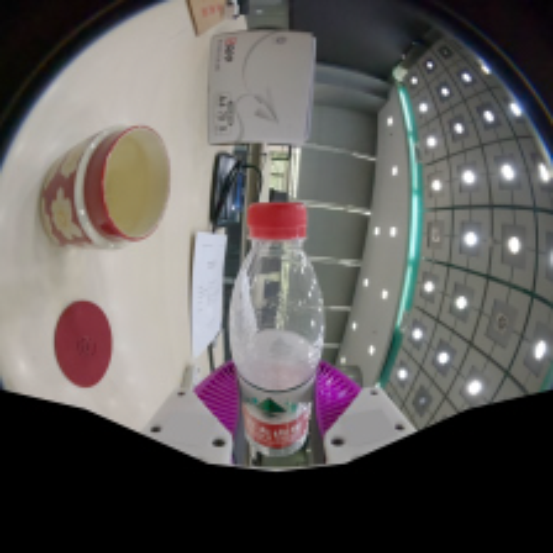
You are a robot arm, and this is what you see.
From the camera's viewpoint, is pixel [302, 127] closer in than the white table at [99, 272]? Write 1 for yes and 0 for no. 0
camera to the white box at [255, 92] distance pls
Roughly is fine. About 32 cm.
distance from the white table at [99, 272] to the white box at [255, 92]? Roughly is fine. Around 42 cm, point to point.
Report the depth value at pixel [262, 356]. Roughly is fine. Estimated at 10 cm.
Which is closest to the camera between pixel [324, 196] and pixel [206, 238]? Pixel [206, 238] is closer.
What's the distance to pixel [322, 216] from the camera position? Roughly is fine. It's roughly 483 cm from the lens.
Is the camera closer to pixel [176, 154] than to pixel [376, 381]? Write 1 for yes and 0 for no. 1
